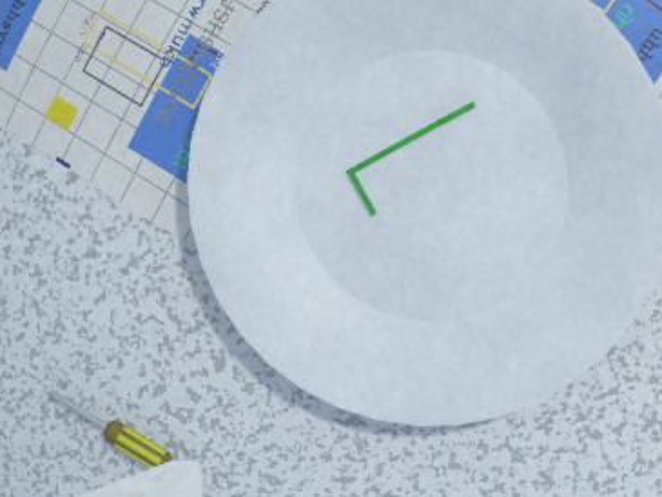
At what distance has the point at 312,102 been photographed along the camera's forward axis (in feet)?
1.342

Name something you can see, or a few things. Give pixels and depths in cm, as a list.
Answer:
- hex key (398, 146): 40.5 cm
- plate (463, 207): 40.8 cm
- screwdriver (122, 436): 44.9 cm

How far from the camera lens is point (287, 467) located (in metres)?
0.452

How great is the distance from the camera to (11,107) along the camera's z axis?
440 mm

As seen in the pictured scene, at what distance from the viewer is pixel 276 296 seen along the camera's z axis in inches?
16.56

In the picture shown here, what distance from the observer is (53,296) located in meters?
0.456

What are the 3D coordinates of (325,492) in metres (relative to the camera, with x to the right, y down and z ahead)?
(-0.004, 0.144, 0.451)

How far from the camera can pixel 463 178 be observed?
1.330 ft

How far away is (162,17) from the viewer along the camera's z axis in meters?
0.418

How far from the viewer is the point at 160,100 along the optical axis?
426 millimetres
